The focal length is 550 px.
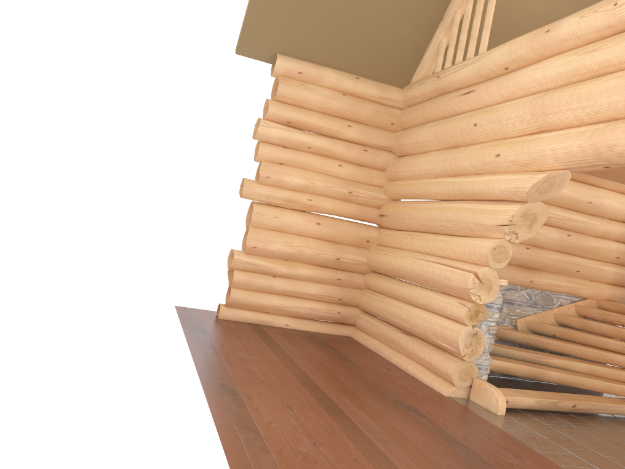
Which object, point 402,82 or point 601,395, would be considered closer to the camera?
point 601,395

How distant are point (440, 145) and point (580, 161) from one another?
2856 mm

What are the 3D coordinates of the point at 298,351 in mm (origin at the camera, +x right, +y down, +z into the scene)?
(-191, 1607, 7519)

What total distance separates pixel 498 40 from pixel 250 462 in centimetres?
800

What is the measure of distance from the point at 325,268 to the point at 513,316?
3.09m

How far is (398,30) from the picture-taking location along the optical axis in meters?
8.78

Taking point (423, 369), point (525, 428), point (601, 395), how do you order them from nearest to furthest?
point (525, 428)
point (423, 369)
point (601, 395)

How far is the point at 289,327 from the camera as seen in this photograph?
911 centimetres

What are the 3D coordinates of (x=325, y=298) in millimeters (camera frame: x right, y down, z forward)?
(215, 1087, 9309)

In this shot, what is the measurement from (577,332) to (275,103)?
578 centimetres

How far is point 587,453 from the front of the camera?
17.6 ft

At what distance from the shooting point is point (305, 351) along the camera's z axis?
24.8 feet

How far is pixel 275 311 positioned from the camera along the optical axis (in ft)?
29.7

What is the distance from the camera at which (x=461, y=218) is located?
7.10 meters

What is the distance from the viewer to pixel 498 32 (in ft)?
29.5

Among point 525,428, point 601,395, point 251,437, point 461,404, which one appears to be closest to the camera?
point 251,437

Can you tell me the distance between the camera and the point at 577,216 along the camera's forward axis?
845 cm

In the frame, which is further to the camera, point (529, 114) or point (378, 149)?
point (378, 149)

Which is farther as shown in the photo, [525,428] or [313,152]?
[313,152]

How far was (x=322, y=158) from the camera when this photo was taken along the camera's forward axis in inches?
359

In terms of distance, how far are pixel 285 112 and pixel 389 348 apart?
405 centimetres

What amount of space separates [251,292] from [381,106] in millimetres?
3847

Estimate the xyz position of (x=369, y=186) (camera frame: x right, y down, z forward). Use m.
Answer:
(0.98, -0.82, 9.43)
